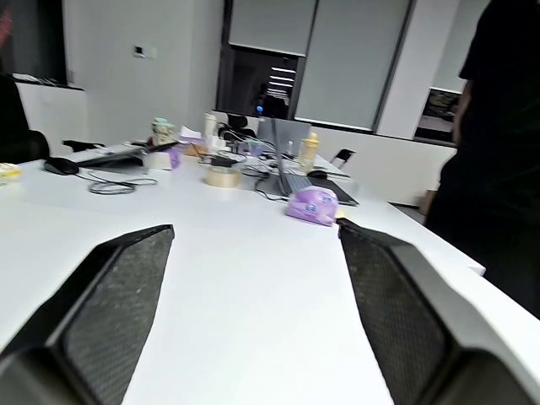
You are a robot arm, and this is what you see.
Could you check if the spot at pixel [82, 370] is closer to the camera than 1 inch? No
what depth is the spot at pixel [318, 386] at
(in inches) About 9 inches
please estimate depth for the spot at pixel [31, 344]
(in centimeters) About 5 centimeters
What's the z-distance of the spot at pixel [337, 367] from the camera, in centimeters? About 26 centimeters
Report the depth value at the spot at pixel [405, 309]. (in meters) About 0.06 meters
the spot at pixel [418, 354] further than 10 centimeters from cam No
